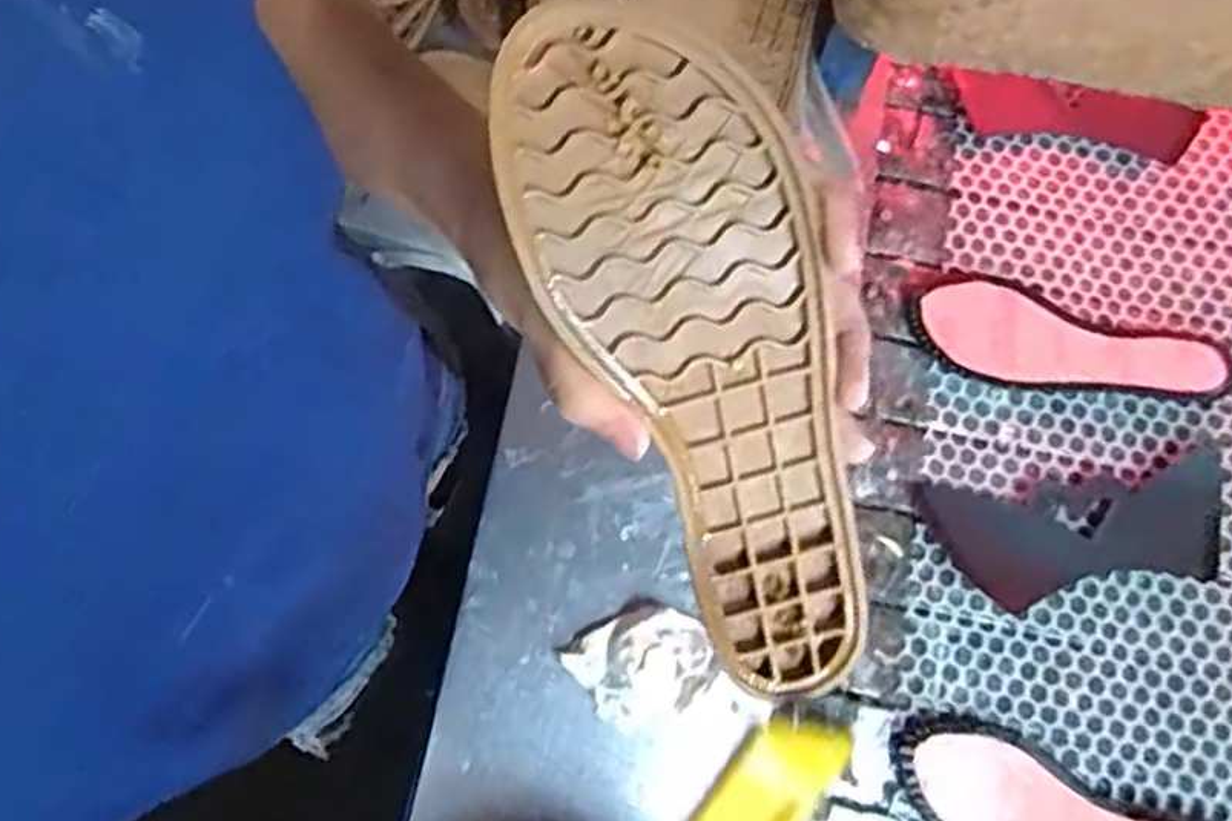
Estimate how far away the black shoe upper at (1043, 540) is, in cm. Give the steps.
Edges: (921, 518), (1223, 477)
Physical span ≈ 21.8 cm
Apparent span = sqrt((1223 - 921)^2 + (518 - 477)^2) = 305 px
Focal length ≈ 910 px
Distance from the camera = focal length * physical span / apparent span = 910 * 21.8 / 305 = 65.0 cm
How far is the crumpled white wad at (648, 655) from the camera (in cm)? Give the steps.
Edges: (588, 695), (706, 631)
Physical span ≈ 8.7 cm
Apparent span = sqrt((706 - 588)^2 + (695 - 631)^2) = 134 px
Distance from the camera = focal length * physical span / apparent span = 910 * 8.7 / 134 = 59.1 cm
